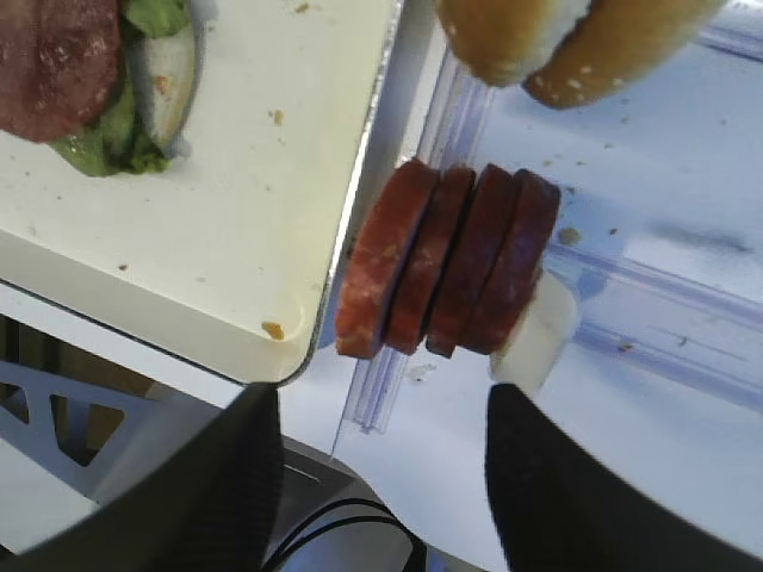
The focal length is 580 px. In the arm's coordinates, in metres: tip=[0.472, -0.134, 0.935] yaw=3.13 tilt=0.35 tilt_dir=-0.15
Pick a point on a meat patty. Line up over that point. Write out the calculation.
Meat patty: pixel (388, 232)
Spot straight below the gripper: (450, 318)
Gap right in the image: about -0.015 m
Gap up in the image: about 0.028 m
Image right, in the arm's axes = (cos(yaw), sin(yaw)) = (cos(3.13), sin(3.13)) = (-1.000, 0.012)
Image up, in the arm's axes = (-sin(yaw), cos(yaw)) = (-0.012, -1.000)
Move = gap right * image right + gap up * image up = -0.015 * (-1.000, 0.012) + 0.028 * (-0.012, -1.000) = (0.015, -0.028) m
New position = tip + move = (0.472, -0.134) + (0.015, -0.028) = (0.487, -0.162) m
Distance to move = sqrt(0.015^2 + (-0.028)^2) = 0.032 m
Lined up before moving (within 0.02 m)? 0.032 >= 0.02, so no
